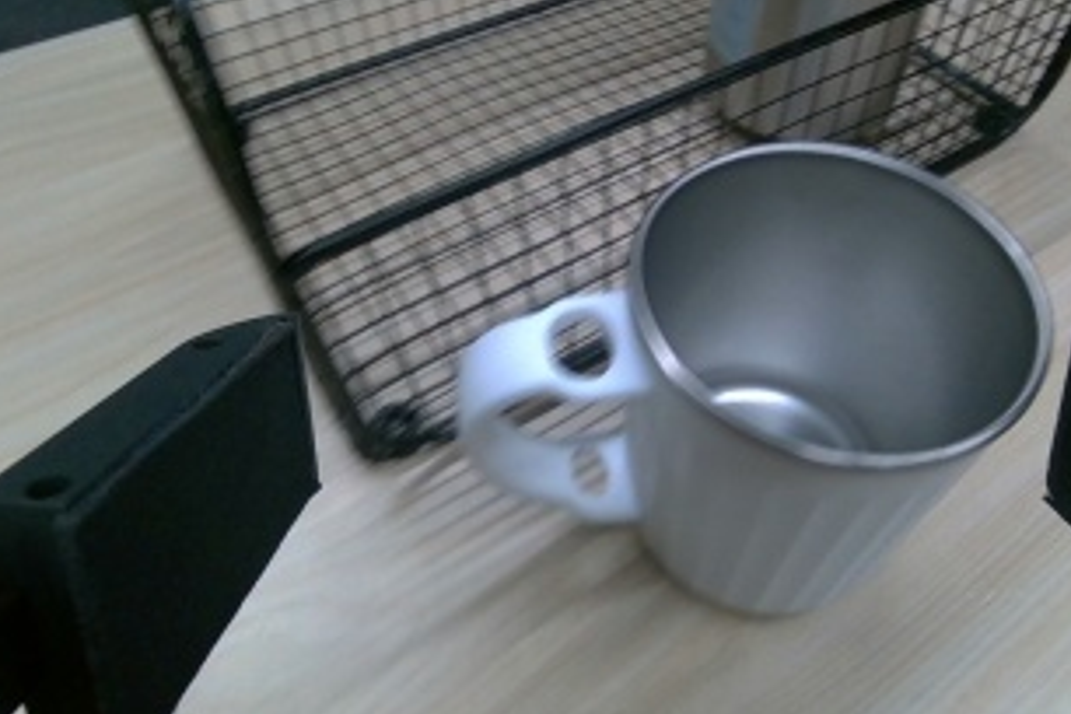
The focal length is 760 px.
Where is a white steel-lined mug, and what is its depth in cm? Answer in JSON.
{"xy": [827, 320], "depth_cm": 22.1}
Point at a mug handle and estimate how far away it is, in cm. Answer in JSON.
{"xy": [512, 372], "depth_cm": 15.9}
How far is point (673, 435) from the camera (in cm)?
15.8
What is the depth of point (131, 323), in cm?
27.2
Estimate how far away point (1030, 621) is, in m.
0.21
